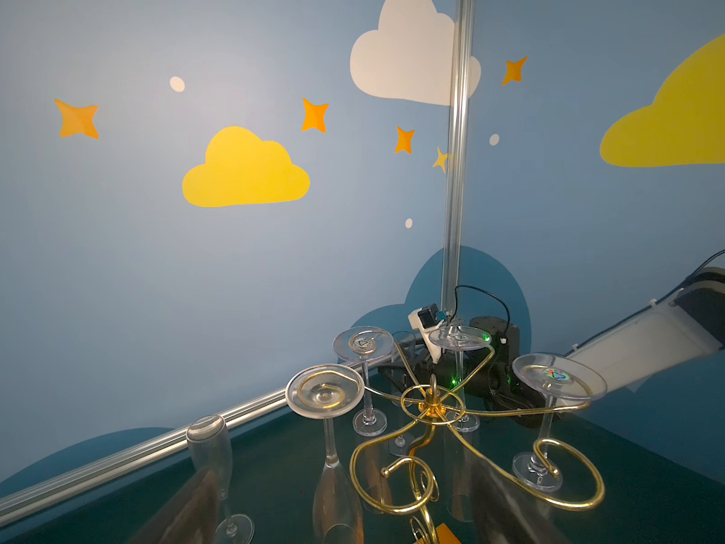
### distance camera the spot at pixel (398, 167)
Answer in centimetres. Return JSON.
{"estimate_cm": 81.3}

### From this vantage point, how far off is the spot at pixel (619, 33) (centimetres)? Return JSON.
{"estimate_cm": 62.8}

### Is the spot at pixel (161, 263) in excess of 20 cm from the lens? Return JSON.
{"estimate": true}

